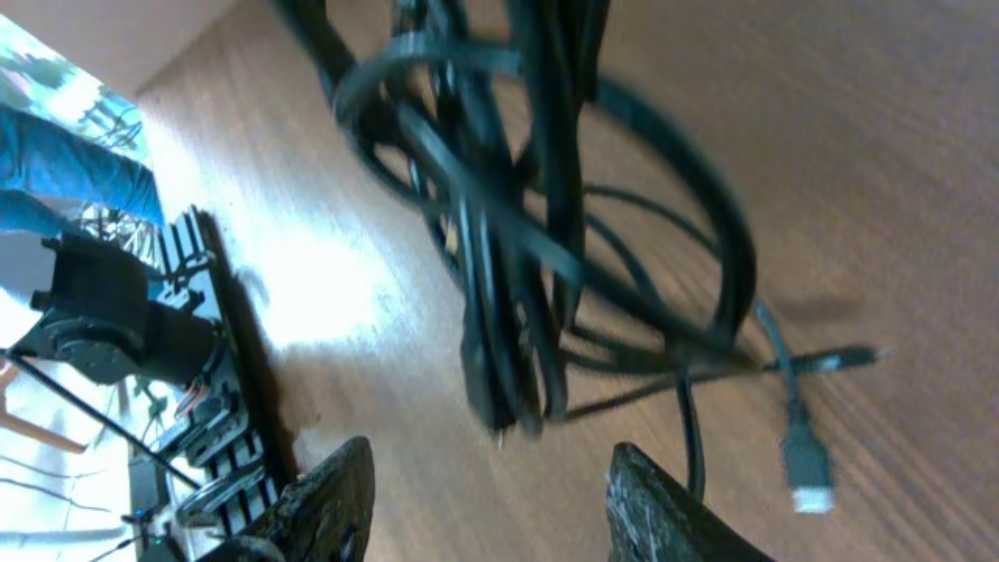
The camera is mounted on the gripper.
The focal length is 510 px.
fingertip-to-small plug distance: 26 cm
